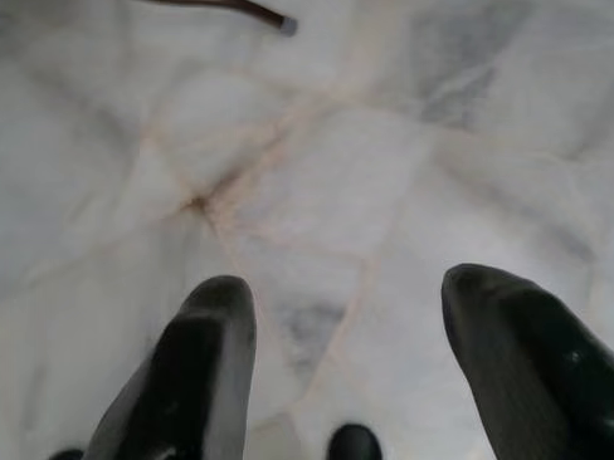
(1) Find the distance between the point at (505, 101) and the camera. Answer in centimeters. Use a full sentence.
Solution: The camera's distance to the point at (505, 101) comes out to 80.0cm.
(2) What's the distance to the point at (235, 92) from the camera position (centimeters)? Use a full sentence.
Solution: The distance between the lens and the point at (235, 92) is 82.1cm.
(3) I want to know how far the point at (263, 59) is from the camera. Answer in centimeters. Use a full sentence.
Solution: Relative to the camera, the point at (263, 59) sits at a depth of 83.5cm.
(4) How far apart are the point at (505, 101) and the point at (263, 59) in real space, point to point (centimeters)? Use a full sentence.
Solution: The point at (263, 59) lies at a distance from the point at (505, 101) of about 39.0cm.
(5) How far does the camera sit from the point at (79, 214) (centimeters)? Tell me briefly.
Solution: From the lens, the point at (79, 214) is about 79.5cm away.
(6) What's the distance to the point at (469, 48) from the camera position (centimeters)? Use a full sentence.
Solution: The range from the camera to the point at (469, 48) is 82.6cm.
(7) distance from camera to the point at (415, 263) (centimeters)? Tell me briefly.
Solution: Measured from the camera, the point at (415, 263) is 69.9cm away.
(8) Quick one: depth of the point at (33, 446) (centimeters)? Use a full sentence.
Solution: Relative to the camera, the point at (33, 446) sits at a depth of 66.3cm.
